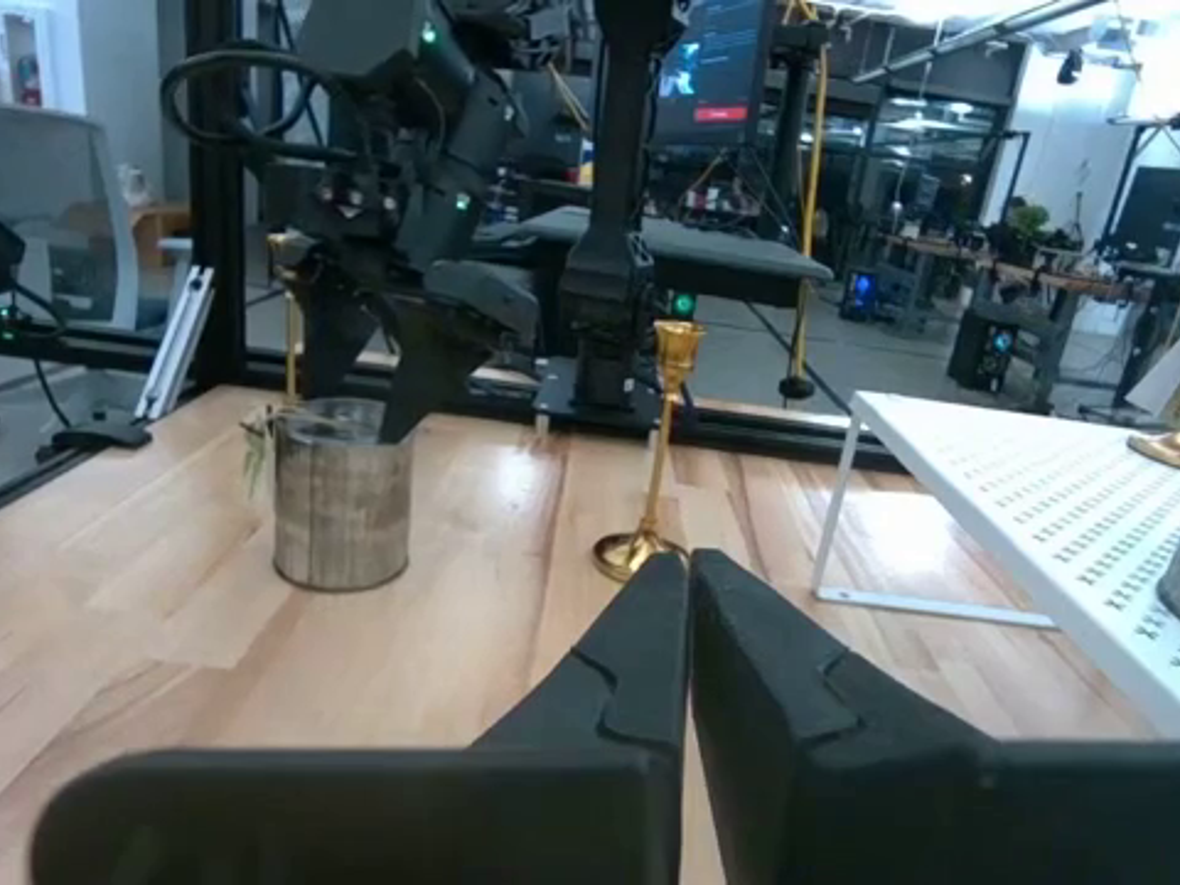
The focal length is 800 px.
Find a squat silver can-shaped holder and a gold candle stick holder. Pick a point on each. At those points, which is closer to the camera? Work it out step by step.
Squat silver can-shaped holder: at (342, 475), depth ≈ 42.1 cm
Gold candle stick holder: at (615, 556), depth ≈ 52.3 cm
Depths: 42.1 < 52.3
Answer: squat silver can-shaped holder
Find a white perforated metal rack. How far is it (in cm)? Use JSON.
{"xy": [1070, 505], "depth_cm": 34.2}
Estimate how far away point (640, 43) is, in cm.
64.8
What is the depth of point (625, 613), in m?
0.084
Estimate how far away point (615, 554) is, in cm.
52.6
